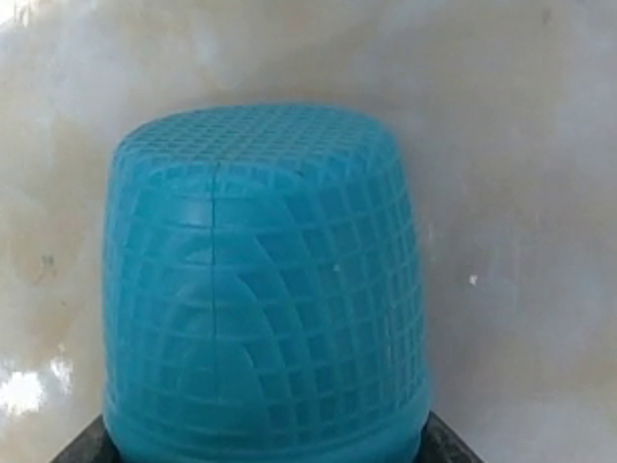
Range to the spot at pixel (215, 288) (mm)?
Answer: The camera is 105 millimetres from the spot at pixel (215, 288).
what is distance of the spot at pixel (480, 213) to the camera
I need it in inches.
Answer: I'd estimate 5.7 inches.
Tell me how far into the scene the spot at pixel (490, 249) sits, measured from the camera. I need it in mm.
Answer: Somewhere near 147 millimetres.
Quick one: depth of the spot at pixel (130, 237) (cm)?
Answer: It's about 11.0 centimetres away.
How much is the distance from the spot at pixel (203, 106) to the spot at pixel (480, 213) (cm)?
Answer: Straight line: 4.8 centimetres.
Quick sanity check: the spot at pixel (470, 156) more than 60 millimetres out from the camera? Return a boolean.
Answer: true
